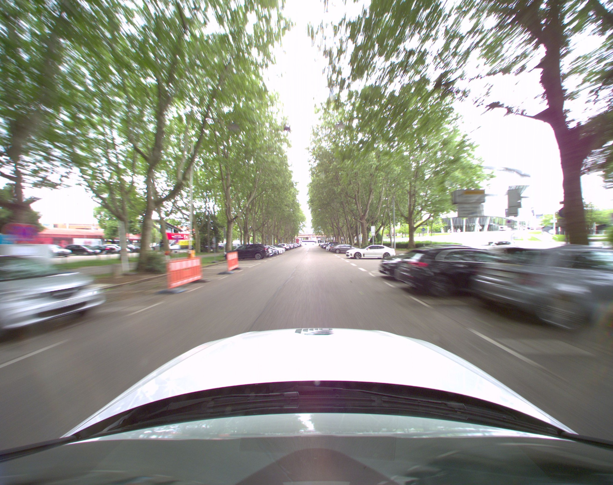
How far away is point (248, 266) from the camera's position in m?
16.6

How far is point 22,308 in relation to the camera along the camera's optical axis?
4085 millimetres

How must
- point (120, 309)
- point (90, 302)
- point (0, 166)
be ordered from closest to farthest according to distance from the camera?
point (90, 302) → point (120, 309) → point (0, 166)

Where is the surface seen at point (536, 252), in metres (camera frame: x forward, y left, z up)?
(4.59, -4.51, -0.22)

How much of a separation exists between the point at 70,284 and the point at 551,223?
314 ft

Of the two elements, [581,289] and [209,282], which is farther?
[209,282]

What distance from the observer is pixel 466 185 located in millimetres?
30529

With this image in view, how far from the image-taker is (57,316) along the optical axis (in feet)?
14.8

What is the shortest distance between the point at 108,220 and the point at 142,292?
47349 mm

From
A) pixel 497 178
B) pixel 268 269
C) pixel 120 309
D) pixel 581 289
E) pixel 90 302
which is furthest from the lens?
pixel 497 178

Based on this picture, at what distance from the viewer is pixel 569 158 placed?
6771 millimetres

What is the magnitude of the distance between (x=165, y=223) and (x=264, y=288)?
26.1m

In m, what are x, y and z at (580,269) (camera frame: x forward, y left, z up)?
(4.22, -4.96, -0.52)

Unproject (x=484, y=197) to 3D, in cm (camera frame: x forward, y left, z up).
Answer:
(1182, -895, 224)

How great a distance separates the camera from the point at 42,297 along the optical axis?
438cm

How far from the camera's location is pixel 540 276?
423cm

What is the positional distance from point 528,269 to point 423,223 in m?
32.8

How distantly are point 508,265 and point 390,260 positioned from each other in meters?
4.74

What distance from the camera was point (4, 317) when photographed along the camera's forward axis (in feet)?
12.8

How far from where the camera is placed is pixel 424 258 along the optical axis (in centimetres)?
659

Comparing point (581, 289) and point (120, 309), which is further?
point (120, 309)

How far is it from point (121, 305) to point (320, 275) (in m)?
7.28

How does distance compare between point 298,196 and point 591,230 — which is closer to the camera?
point 591,230
